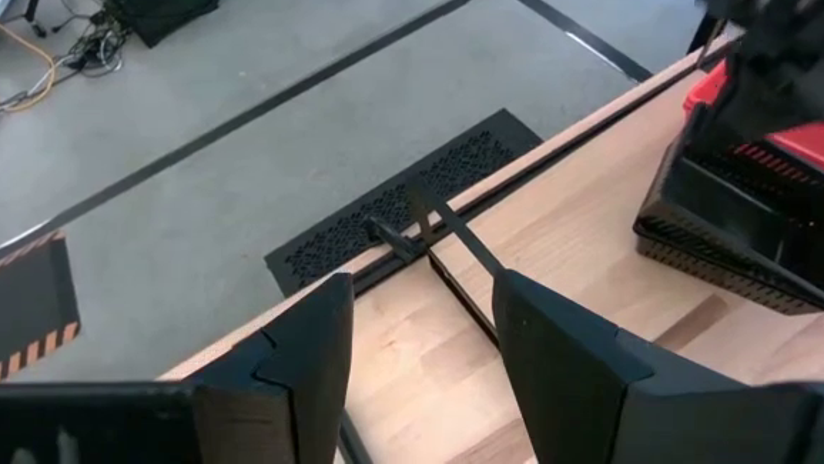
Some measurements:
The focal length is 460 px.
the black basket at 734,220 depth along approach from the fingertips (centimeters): 29.8
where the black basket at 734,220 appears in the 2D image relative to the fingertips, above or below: above
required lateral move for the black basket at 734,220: right
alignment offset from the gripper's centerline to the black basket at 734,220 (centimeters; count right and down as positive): (31.7, 9.7)
